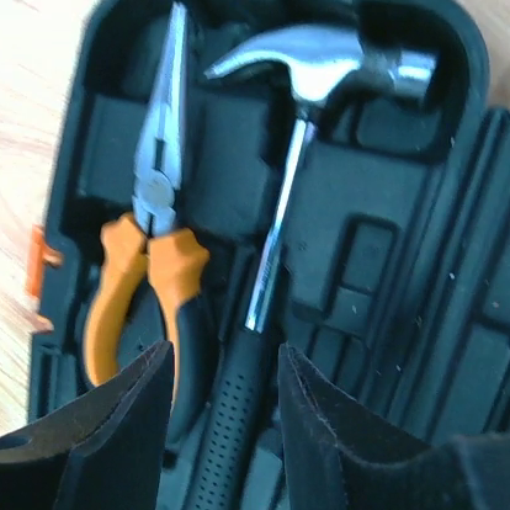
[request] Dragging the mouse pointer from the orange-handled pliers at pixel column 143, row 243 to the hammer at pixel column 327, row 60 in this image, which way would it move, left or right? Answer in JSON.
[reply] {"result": "right"}
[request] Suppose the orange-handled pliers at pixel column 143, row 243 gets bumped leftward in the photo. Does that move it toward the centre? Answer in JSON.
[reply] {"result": "no"}
